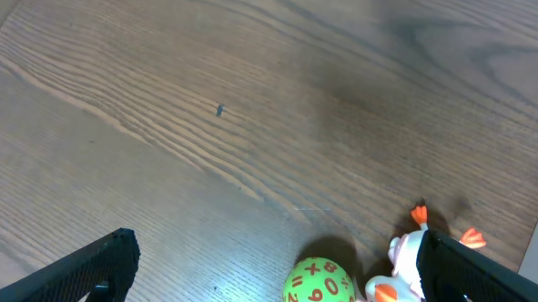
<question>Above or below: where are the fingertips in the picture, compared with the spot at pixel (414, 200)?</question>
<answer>Below.</answer>
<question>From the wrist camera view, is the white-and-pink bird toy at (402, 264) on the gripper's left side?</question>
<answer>No.</answer>
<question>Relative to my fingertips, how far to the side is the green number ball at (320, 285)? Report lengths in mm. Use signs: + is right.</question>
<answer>42</answer>
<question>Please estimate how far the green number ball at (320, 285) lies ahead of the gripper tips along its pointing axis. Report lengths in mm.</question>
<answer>101</answer>
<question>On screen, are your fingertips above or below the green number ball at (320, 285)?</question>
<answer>Above.</answer>
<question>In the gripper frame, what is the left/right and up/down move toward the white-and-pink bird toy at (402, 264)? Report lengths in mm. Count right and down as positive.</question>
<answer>[117, 142]</answer>
